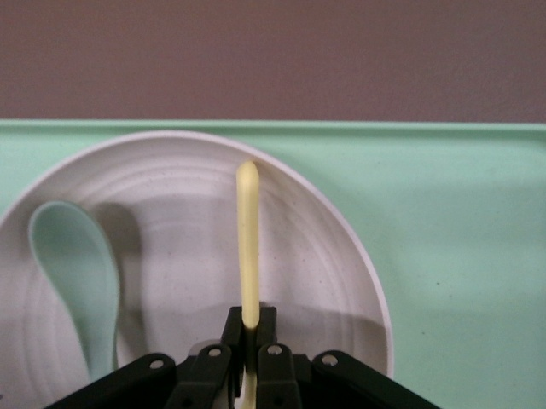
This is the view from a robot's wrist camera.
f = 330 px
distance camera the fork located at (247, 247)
approximately 14.4 cm
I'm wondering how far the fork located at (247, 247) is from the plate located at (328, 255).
approximately 4.1 cm
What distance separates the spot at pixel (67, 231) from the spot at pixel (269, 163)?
approximately 10.2 cm
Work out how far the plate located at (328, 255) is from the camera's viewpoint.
approximately 15.9 cm
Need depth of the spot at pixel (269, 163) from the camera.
approximately 14.9 cm
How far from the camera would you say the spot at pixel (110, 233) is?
approximately 17.1 cm
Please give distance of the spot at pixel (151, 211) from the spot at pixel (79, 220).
approximately 3.3 cm
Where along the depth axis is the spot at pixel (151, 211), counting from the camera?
approximately 17.1 cm
